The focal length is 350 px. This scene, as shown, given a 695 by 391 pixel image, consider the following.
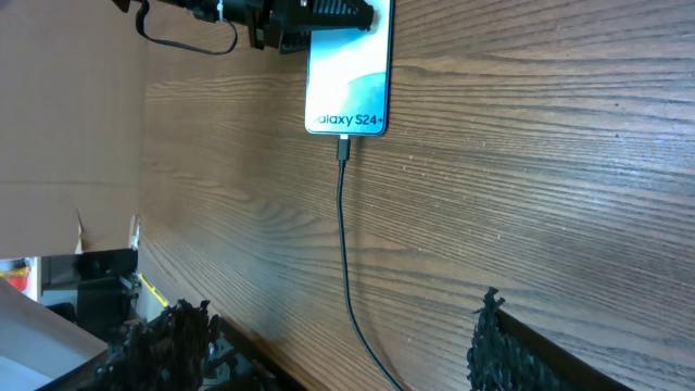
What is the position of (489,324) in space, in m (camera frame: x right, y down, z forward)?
(0.036, 0.033, 0.088)

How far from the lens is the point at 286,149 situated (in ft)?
1.415

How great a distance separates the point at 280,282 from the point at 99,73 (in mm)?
605

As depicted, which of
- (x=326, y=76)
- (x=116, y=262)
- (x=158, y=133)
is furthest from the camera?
(x=116, y=262)

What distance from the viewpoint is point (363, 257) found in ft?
1.147

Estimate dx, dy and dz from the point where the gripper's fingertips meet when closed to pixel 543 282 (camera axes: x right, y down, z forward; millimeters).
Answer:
(137, 26, 145)

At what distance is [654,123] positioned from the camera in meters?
0.200

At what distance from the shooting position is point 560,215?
0.232 metres

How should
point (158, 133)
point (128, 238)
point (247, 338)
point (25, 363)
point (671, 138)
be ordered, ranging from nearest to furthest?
point (671, 138)
point (25, 363)
point (247, 338)
point (158, 133)
point (128, 238)

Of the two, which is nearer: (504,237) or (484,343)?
(484,343)

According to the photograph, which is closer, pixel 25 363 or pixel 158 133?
pixel 25 363

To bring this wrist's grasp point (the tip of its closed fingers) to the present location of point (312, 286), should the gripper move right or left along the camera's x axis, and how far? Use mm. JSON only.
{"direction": "left", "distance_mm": 36}

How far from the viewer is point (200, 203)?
593mm

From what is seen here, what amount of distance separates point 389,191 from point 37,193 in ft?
2.321

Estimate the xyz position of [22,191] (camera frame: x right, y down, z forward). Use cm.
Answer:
(-59.6, -0.4, 64.6)

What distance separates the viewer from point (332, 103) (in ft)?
1.148

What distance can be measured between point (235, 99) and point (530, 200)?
16.42 inches

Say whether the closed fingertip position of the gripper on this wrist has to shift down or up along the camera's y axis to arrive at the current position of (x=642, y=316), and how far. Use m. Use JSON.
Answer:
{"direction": "down", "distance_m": 0.037}

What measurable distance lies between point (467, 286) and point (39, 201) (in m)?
0.784

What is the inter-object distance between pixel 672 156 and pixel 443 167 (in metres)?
0.139

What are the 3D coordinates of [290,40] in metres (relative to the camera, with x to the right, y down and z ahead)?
(-0.051, -0.145, 0.332)

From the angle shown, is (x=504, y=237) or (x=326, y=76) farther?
(x=326, y=76)

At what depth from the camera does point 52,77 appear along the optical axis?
2.139ft

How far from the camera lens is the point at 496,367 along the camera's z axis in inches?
3.28

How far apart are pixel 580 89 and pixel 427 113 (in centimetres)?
11.1

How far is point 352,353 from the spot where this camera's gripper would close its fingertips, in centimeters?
29.5

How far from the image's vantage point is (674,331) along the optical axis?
0.195 metres
